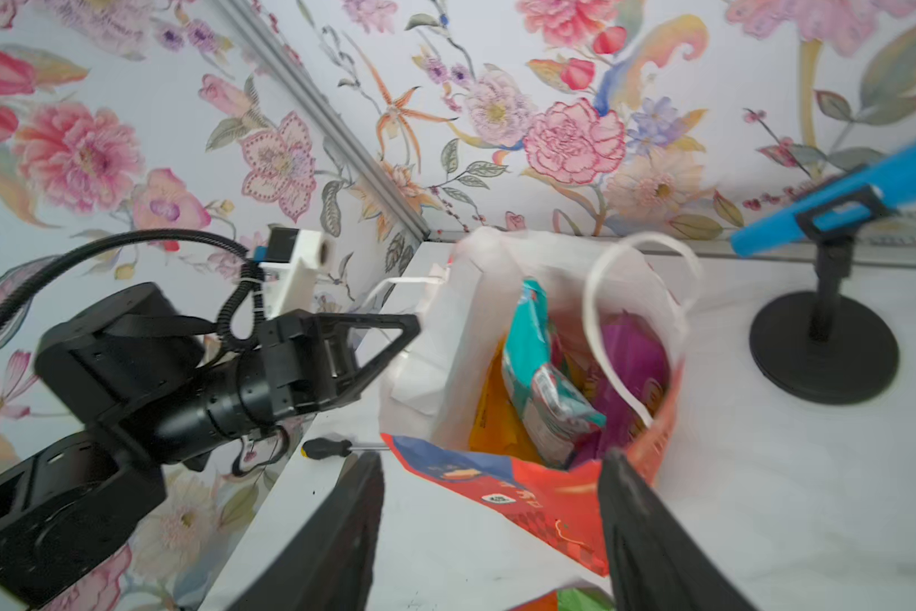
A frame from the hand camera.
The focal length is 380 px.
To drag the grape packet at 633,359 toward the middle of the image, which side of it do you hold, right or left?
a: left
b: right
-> a
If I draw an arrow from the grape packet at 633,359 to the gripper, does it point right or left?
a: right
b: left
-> b
